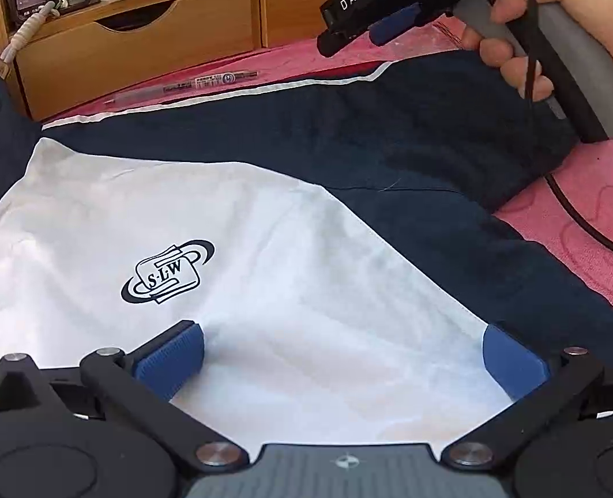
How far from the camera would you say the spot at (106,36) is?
30.6 cm.
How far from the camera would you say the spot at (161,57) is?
34.8 cm.
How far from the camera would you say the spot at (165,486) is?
5.3 cm.
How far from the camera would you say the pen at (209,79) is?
34.5 cm.
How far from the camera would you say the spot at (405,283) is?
15.7 cm.
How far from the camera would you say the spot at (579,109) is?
18.5 cm.
